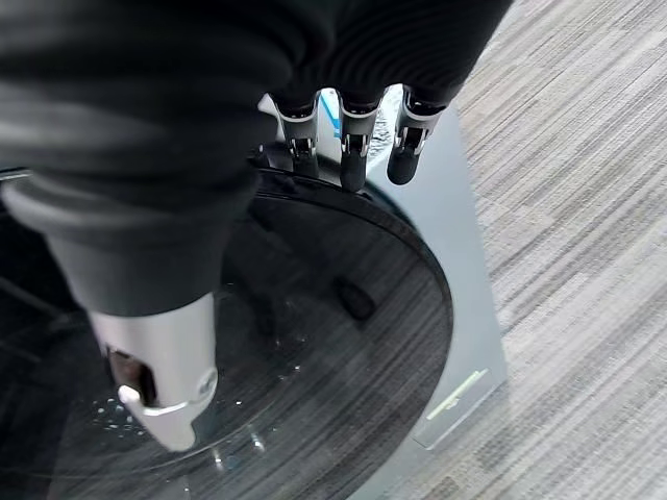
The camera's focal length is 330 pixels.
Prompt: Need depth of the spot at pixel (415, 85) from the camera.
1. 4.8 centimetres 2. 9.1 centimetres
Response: 2. 9.1 centimetres

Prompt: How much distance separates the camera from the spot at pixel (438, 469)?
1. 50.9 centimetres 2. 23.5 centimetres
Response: 1. 50.9 centimetres

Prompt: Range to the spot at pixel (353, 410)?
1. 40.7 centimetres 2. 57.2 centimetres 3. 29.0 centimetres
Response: 3. 29.0 centimetres

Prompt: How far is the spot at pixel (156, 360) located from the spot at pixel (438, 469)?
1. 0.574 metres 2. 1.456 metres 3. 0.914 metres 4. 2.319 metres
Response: 1. 0.574 metres

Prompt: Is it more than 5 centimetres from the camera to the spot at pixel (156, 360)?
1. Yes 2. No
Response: 1. Yes

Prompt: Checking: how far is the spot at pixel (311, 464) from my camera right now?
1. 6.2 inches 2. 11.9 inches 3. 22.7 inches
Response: 2. 11.9 inches

